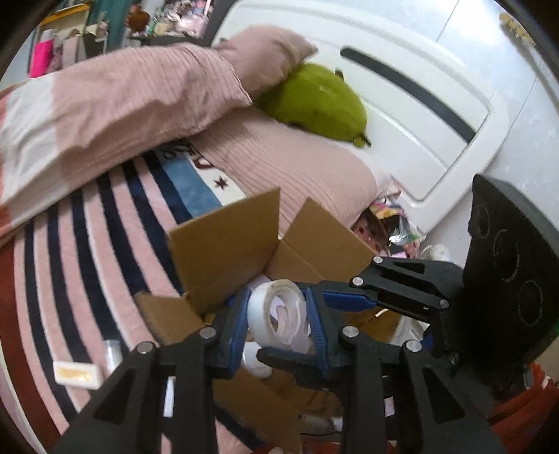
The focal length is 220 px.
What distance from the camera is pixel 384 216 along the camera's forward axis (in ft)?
1.41

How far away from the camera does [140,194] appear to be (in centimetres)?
36.2

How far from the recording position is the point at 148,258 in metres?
0.29

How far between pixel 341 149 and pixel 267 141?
203 millimetres

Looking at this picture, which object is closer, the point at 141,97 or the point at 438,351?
the point at 438,351

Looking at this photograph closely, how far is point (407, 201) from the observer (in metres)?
0.59

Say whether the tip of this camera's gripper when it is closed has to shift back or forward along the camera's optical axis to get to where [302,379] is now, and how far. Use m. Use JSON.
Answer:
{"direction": "back", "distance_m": 0.049}

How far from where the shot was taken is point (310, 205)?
0.23m

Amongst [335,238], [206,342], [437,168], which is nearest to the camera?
[206,342]

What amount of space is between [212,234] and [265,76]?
0.47m

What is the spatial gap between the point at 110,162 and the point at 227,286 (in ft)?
1.14

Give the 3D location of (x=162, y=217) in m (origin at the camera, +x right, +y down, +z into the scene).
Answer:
(-0.210, -0.034, 0.350)

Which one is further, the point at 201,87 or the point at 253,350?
the point at 201,87

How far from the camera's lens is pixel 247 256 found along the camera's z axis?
0.782ft

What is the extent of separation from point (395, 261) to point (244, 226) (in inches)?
5.55

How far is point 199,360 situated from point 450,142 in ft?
2.38

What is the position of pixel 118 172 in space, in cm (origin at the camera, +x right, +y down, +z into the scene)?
(-36.3, -14.4, 37.3)

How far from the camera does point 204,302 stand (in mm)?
224

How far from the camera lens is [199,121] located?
1.326 feet

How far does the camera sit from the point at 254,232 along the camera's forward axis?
22.6 centimetres

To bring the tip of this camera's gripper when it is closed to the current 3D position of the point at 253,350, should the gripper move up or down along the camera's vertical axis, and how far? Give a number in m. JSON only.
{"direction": "down", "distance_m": 0.106}

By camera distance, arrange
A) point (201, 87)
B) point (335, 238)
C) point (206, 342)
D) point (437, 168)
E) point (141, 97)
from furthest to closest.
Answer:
point (437, 168), point (201, 87), point (141, 97), point (335, 238), point (206, 342)

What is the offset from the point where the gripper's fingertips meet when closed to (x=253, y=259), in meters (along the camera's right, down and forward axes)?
(-0.030, -0.006, 0.122)

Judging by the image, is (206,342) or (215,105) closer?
(206,342)

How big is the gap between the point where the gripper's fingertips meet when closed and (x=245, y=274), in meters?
0.14

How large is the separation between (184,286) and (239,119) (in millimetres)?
486

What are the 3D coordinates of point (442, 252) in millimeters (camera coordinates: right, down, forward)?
(540, 55, 550)
